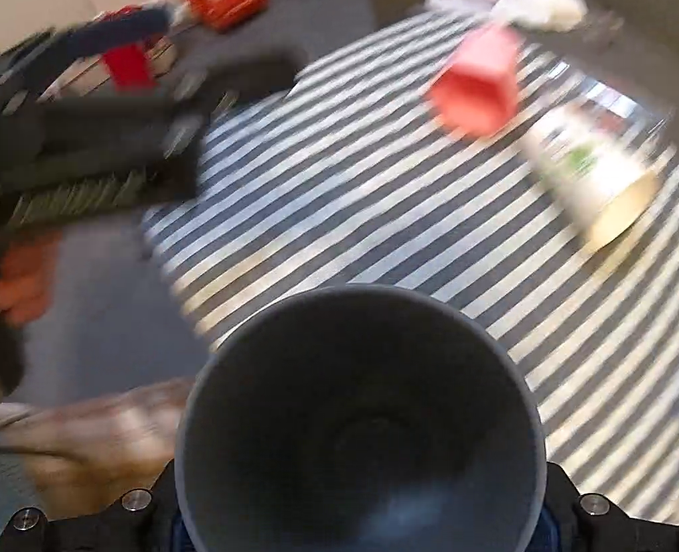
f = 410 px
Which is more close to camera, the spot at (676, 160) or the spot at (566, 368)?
the spot at (566, 368)
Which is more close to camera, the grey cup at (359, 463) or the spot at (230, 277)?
the grey cup at (359, 463)
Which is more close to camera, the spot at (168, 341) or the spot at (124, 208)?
the spot at (124, 208)
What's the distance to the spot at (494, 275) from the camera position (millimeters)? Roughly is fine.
244 millimetres
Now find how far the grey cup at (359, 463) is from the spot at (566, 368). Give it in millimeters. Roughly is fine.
152 millimetres
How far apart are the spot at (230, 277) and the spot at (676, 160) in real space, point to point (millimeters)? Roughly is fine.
385 millimetres
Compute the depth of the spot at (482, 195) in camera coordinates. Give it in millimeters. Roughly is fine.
270 millimetres
